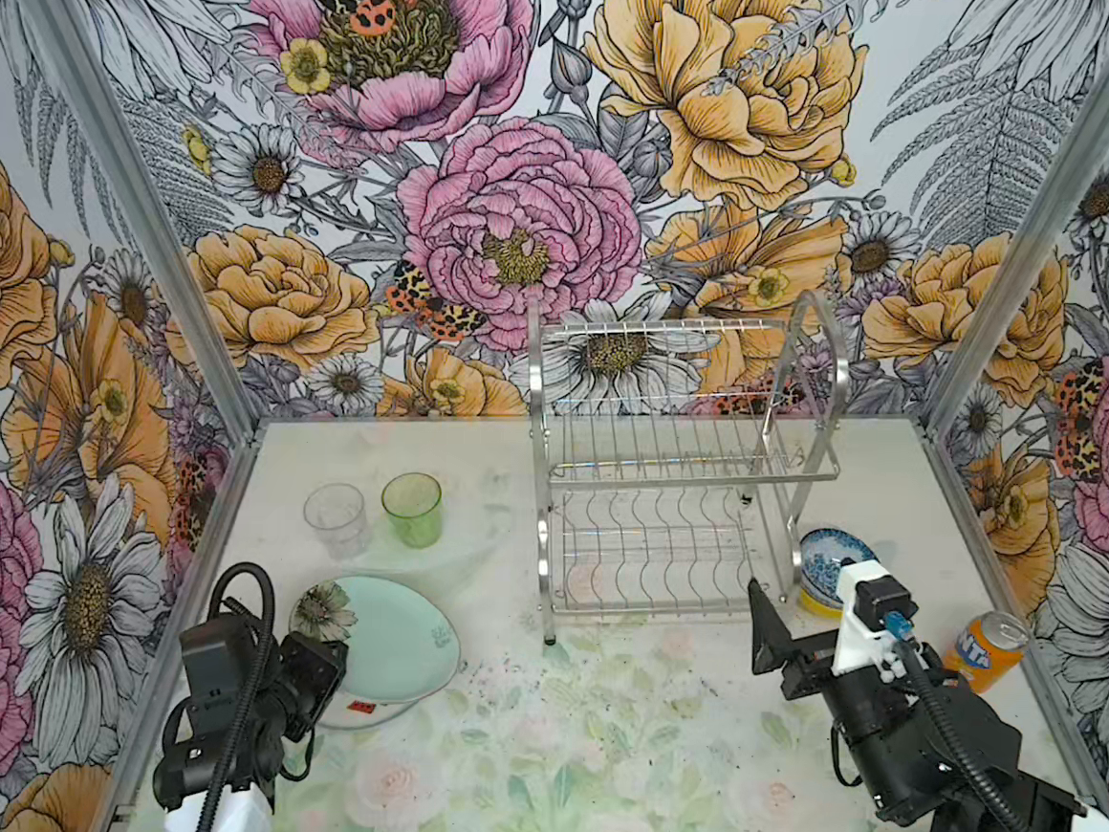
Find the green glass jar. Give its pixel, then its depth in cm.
(407, 502), 103.6 cm
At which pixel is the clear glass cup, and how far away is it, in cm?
(342, 524), 100.1 cm
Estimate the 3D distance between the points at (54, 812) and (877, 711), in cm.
86.6
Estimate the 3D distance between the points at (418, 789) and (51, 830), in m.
0.402
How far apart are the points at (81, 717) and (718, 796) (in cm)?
75.2
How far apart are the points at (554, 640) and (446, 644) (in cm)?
15.8
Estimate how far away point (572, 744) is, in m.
0.889
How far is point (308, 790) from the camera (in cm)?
85.0
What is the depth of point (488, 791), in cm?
85.1
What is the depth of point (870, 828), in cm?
82.8
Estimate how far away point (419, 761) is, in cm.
87.5
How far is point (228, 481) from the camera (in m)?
1.223
